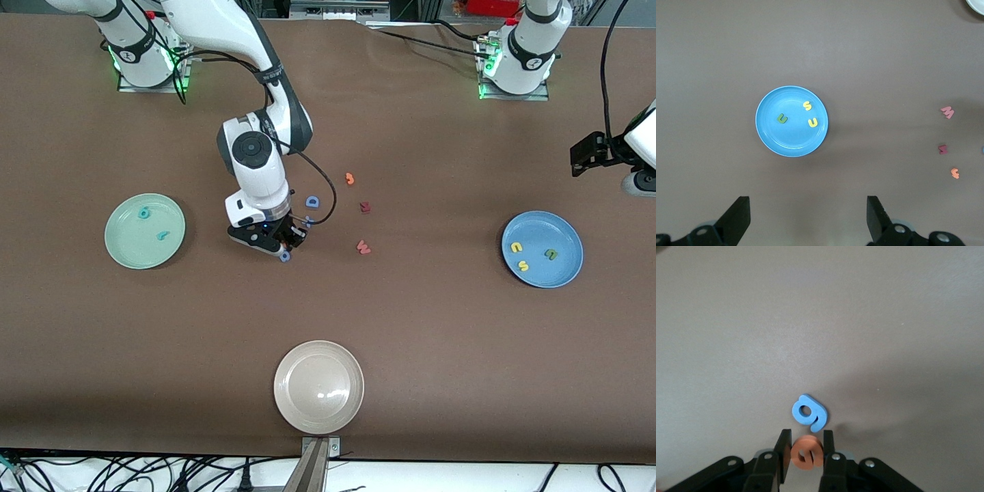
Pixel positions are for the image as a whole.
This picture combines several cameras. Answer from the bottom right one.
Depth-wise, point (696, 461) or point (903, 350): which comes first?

point (903, 350)

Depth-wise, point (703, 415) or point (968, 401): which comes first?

point (968, 401)

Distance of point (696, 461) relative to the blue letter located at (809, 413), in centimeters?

13.0

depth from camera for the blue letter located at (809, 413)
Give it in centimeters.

18.6

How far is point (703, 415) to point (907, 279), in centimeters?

23.6

